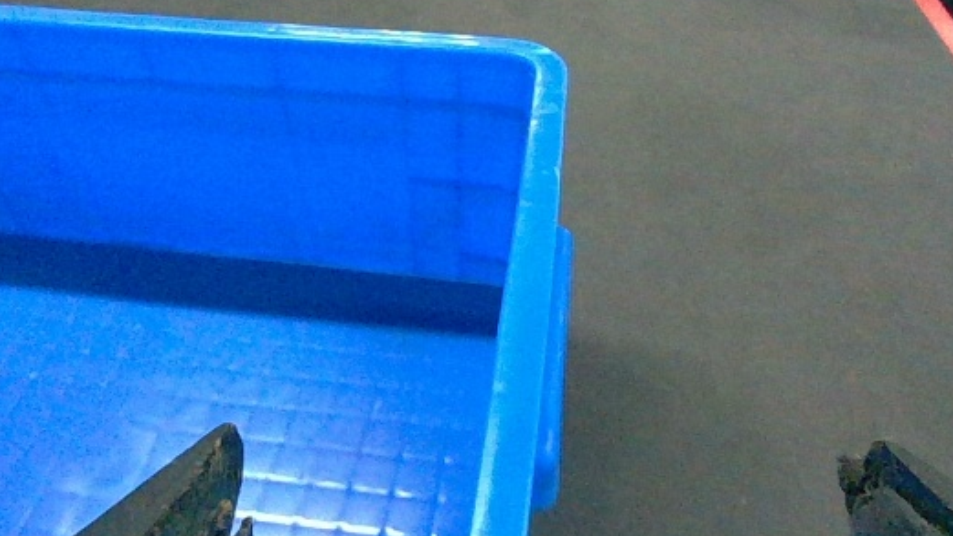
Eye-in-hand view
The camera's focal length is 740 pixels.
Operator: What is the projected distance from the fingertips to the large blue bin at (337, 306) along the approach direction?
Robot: 29.4 centimetres
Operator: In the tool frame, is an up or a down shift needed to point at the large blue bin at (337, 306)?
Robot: down
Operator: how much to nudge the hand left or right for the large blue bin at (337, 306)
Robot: 9.5 centimetres to the left
